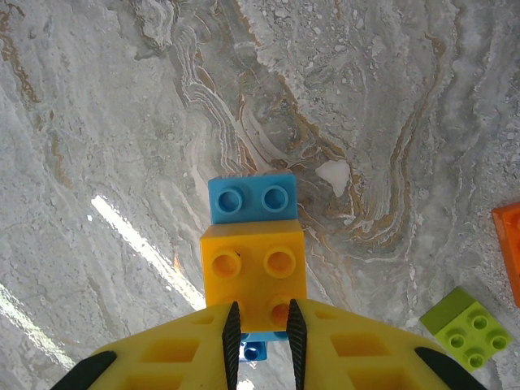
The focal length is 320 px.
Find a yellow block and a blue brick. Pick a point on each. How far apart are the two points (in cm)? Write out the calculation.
Yellow block: pixel (253, 260), depth ~ 11.0 cm
Blue brick: pixel (258, 198), depth ~ 12.6 cm
Difference across the image ~ 2.1 cm
Depth difference = 12.6 - 11.0 = 1.6 cm
Distance = sqrt(difference across the image**2 + depth difference**2) = sqrt(2.1**2 + 1.6**2) = 2.6 cm
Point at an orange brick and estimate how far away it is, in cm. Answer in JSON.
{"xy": [506, 217], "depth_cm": 17.8}
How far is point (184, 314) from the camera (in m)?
0.20
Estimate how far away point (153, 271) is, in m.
0.20
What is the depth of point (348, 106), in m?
0.18
